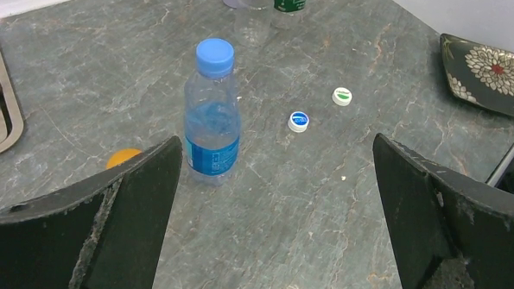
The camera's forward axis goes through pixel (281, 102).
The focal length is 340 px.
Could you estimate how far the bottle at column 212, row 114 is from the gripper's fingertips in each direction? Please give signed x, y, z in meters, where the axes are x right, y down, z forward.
(-0.064, -0.007, 0.173)
